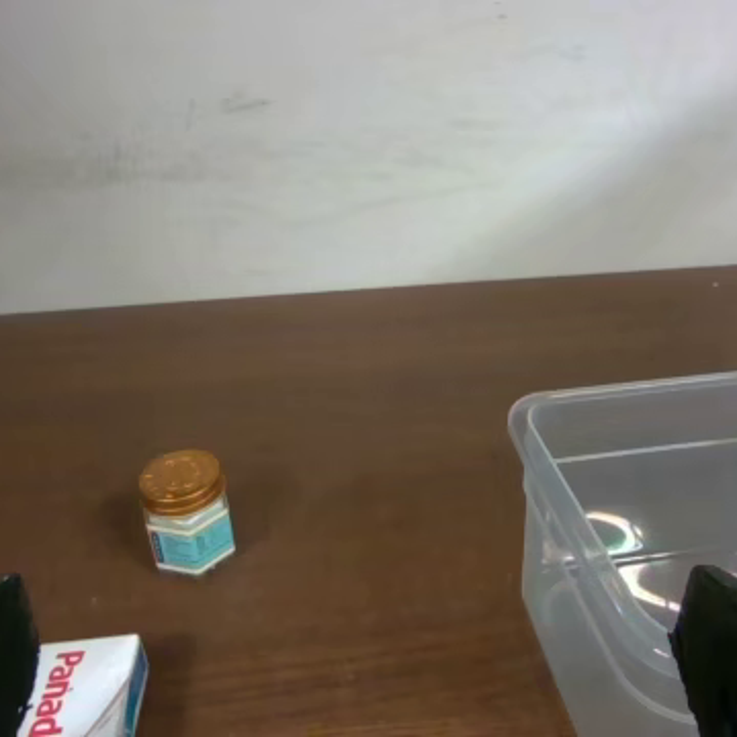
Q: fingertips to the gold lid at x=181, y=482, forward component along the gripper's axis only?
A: 0.184 m more.
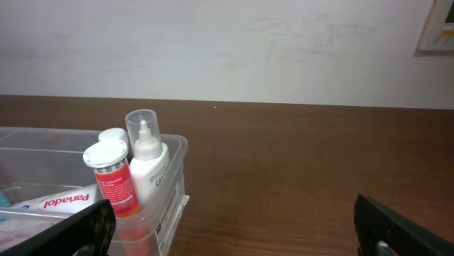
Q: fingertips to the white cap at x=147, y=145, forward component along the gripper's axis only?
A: 0.135 m more.
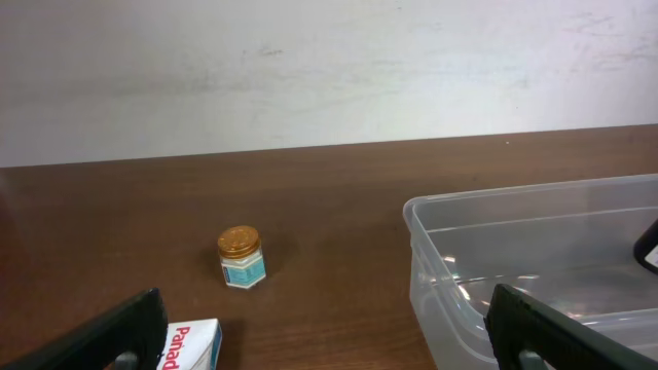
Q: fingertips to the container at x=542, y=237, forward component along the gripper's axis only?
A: 0.182 m more.
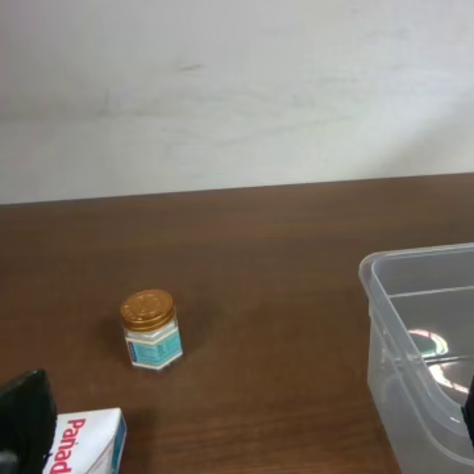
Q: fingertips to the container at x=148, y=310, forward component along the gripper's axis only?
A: 0.183 m more.
